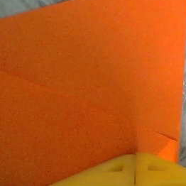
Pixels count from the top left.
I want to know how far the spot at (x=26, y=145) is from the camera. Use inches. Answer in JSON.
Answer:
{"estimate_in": 2.6}
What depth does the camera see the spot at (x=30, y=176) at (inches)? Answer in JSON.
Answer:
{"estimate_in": 2.8}
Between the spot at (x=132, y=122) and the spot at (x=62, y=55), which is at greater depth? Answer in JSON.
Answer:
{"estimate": "spot at (x=132, y=122)"}
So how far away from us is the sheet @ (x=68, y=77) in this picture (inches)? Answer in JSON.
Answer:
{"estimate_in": 2.6}
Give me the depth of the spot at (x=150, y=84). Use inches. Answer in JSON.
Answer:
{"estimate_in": 3.3}
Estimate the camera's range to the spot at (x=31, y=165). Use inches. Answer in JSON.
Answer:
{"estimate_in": 2.7}
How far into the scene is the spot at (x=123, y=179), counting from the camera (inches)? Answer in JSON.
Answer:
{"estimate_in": 2.9}
